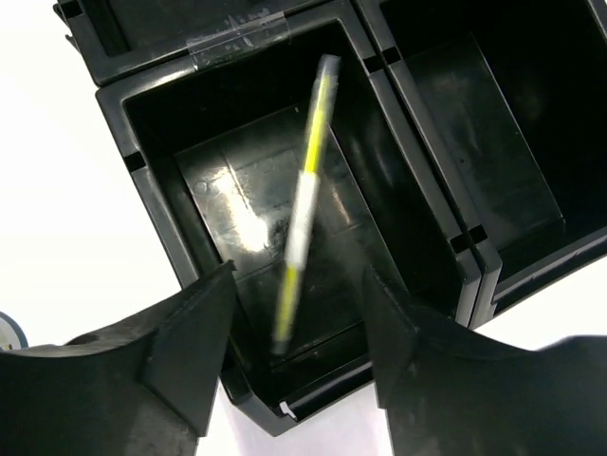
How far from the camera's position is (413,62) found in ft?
0.824

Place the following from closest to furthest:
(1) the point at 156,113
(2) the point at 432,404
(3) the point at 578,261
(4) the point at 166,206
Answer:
(2) the point at 432,404 → (4) the point at 166,206 → (1) the point at 156,113 → (3) the point at 578,261

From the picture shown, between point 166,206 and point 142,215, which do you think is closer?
point 166,206

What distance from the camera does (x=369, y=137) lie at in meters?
0.190

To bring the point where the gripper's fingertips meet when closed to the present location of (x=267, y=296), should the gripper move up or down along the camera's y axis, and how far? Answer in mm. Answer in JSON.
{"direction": "down", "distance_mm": 24}

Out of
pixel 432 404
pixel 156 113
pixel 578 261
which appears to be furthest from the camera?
pixel 578 261

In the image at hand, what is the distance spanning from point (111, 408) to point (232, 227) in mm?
172

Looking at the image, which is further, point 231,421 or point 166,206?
point 231,421

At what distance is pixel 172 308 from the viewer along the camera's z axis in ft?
0.317

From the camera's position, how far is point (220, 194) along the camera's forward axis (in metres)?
0.230

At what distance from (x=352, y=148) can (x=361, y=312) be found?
0.101 metres

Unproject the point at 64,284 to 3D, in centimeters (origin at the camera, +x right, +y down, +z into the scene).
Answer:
(-14.6, 3.5, 21.7)

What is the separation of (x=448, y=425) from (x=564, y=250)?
0.186 meters

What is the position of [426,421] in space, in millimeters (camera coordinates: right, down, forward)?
(21, 35, 66)

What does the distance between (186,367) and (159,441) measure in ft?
0.057

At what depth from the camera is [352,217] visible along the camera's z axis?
0.782 feet

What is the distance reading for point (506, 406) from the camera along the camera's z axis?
44 millimetres

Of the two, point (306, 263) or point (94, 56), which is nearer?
point (94, 56)

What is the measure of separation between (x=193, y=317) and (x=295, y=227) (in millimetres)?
117

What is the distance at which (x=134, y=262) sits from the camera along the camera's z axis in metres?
0.222

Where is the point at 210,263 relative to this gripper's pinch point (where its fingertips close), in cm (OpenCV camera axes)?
(-4.5, 0.0, 3.8)

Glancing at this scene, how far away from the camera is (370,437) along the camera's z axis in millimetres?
228

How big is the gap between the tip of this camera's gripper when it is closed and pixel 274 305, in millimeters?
85

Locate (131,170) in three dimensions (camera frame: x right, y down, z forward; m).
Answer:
(-0.073, -0.022, 0.150)

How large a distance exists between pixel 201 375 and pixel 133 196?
15.5 cm

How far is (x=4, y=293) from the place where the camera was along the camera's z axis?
0.699 ft

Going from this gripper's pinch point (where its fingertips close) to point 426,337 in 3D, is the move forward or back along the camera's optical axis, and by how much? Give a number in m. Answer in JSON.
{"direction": "back", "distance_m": 0.073}
